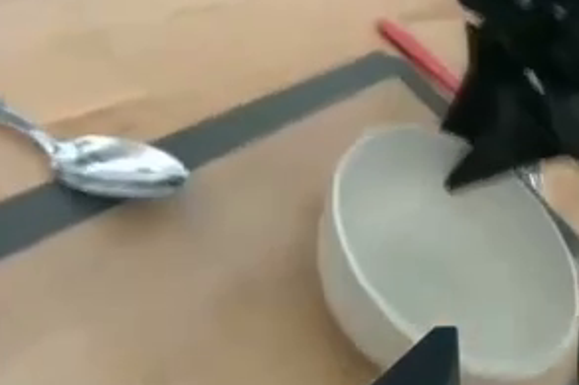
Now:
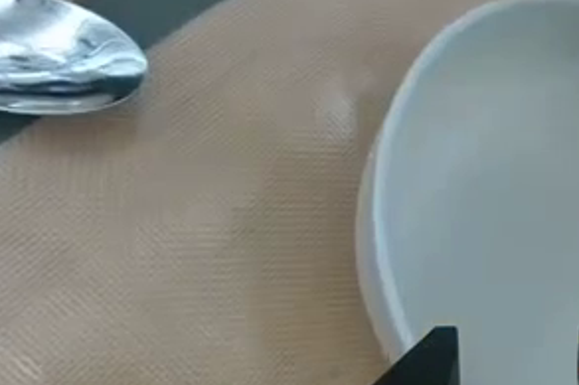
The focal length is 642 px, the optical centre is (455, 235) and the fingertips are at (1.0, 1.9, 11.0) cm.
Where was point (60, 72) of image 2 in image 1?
[137, 174]
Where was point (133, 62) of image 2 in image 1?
[180, 171]
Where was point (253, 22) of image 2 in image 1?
[252, 164]
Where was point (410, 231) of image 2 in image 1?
[370, 265]
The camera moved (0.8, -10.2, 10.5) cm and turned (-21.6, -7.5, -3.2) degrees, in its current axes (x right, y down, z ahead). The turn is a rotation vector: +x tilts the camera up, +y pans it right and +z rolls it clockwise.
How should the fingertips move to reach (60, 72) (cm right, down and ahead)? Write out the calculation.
In image 1: (137, 174)
Lens distortion: small
With the camera's turn undone = (137, 174) rotated by (21.6, 7.5, 3.2) degrees = (217, -98)
Disparity in y = -98 - 72 = -170 px
Pixels from centre = -98 - 235 = -333 px
Depth = (focal length * move down - pixels from centre * move ahead) / disparity = (642 * (-10.2) - (-333) * 10.5) / (-170) = (-6548.4 - (-3496.5)) / (-170) = -3051.9 / (-170) = 18.0 cm
Right of the camera ~ -11.3 cm
Down from the camera ~ -4.6 cm
From the fingertips = (right, down, depth) - fingertips = (-11.3, -4.6, 18.0) - (1.0, 1.9, 11.0) = (-12.3, -6.5, 7.0) cm
Between the fingers? no
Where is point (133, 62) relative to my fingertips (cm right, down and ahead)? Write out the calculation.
In image 1: (180, 171)
Lens distortion: small
With the camera's turn undone = (180, 171) rotated by (21.6, 7.5, 3.2) degrees = (260, -101)
Disparity in y = -101 - 62 = -163 px
Pixels from centre = -101 - 235 = -336 px
Depth = (focal length * move down - pixels from centre * move ahead) / disparity = (642 * (-10.2) - (-336) * 10.5) / (-163) = (-6548.4 - (-3528)) / (-163) = -3020.4 / (-163) = 18.5 cm
Right of the camera ~ -9.4 cm
Down from the camera ~ -5.1 cm
From the fingertips = (right, down, depth) - fingertips = (-9.4, -5.1, 18.5) - (1.0, 1.9, 11.0) = (-10.4, -7.0, 7.5) cm
Between the fingers? no
